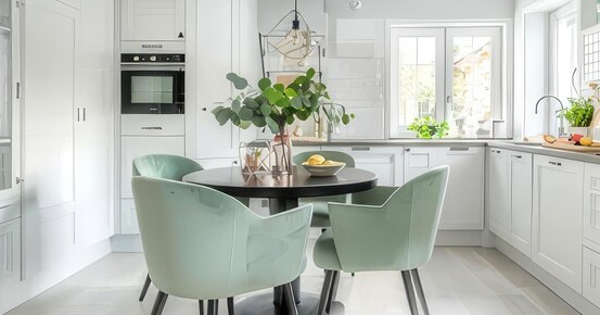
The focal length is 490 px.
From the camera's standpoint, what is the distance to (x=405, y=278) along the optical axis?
2.17m

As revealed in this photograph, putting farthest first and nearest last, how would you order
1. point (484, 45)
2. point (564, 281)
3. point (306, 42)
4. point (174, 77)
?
point (484, 45), point (174, 77), point (306, 42), point (564, 281)

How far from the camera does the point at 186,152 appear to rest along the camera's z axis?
3995 millimetres

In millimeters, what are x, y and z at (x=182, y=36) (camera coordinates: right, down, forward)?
(-952, -985, 3978)

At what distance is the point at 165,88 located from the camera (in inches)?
157

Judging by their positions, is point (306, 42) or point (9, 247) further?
point (306, 42)

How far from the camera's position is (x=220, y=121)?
245 centimetres

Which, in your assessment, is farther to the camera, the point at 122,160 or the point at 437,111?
the point at 437,111

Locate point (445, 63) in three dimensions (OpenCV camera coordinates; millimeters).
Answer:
(1427, -921, 4723)

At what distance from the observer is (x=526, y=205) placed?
3323 millimetres

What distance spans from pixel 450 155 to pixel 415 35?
131 centimetres

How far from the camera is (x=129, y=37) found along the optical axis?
3973 mm

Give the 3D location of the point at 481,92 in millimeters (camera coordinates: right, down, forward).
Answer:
(1770, -631, 4692)

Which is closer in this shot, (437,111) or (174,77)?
(174,77)

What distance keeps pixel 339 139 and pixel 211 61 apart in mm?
1390

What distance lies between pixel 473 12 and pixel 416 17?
1.78ft

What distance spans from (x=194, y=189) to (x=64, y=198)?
2.04 meters

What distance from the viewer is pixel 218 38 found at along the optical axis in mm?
4067

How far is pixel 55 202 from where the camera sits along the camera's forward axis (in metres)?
3.20

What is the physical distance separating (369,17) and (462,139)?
148 centimetres

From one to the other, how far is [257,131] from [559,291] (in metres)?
2.84

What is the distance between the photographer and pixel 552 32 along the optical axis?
4235 millimetres

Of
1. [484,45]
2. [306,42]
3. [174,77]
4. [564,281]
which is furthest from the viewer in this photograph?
[484,45]
